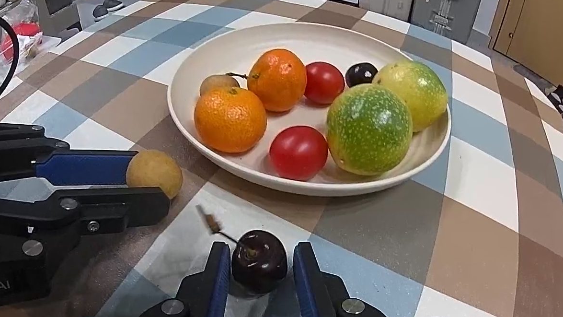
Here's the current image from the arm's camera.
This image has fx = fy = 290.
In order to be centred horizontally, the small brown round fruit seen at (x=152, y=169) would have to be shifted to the right.
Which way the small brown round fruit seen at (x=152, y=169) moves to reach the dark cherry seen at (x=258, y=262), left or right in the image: right.
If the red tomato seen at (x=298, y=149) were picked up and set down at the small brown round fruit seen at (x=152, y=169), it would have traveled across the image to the left.
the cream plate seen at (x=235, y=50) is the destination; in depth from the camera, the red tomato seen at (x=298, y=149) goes farther
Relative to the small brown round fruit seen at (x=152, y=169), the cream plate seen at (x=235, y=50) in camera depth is farther.
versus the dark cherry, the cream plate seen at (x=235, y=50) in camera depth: farther
